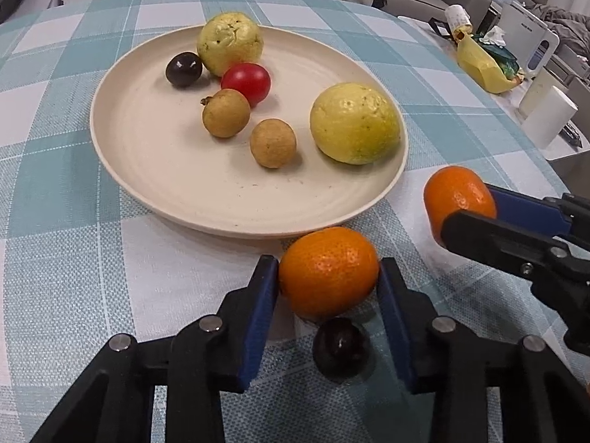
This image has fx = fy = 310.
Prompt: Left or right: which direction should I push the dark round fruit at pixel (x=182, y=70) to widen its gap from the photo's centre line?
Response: left

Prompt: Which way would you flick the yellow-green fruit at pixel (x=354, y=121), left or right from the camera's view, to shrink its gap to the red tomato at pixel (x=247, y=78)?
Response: left

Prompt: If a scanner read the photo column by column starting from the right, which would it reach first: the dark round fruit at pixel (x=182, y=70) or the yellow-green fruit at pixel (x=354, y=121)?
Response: the yellow-green fruit

